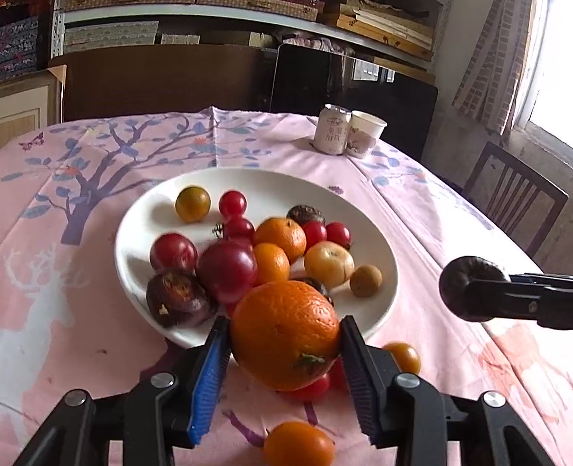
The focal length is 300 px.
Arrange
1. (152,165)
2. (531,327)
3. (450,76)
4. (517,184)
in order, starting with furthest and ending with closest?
(450,76)
(517,184)
(152,165)
(531,327)

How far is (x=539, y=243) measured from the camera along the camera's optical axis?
0.710 meters

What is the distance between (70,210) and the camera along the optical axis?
0.935ft

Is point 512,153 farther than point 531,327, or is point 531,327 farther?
point 512,153

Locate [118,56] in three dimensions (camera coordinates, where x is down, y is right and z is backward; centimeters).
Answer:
(-69.3, -64.4, -87.7)

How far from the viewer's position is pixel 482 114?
121.0 centimetres

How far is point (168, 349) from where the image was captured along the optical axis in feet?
0.625

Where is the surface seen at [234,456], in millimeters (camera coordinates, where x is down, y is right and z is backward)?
(132, -31, -141)

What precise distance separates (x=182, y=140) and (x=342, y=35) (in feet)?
3.750

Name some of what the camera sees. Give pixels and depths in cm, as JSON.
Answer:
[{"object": "table", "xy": [45, 368], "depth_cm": 14.5}, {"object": "big orange", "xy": [285, 335], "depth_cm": 9.9}, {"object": "white plate", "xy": [378, 241], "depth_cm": 29.9}]

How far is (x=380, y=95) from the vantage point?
4.318 ft

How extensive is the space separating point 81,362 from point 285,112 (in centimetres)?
120.7

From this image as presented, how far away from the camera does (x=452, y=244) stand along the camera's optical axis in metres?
0.383

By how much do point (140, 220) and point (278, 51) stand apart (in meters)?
1.072

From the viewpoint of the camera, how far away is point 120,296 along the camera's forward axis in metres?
0.216

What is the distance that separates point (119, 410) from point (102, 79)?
1245mm

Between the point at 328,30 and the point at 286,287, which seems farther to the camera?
the point at 328,30

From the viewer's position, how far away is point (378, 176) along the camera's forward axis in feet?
1.703
